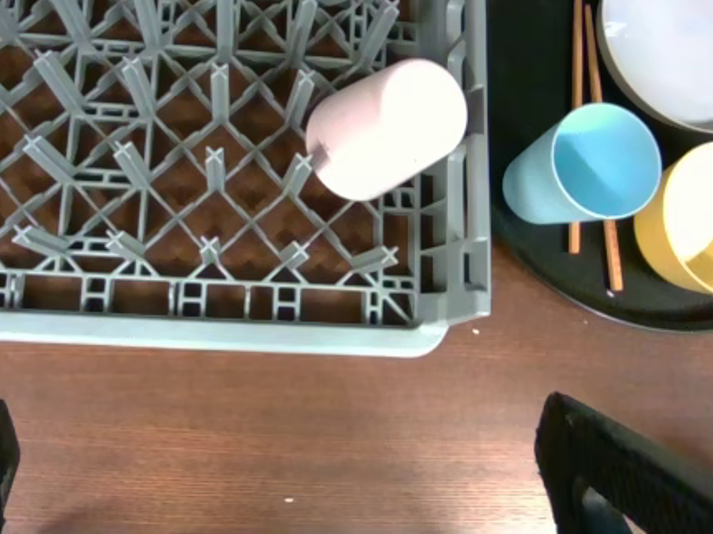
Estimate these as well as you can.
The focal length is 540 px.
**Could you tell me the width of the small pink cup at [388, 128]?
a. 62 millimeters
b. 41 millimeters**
a

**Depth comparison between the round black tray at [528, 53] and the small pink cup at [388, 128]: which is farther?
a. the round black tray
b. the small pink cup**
a

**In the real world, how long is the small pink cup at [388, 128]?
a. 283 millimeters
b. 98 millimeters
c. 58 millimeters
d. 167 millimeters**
b

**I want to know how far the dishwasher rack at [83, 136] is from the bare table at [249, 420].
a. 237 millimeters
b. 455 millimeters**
a

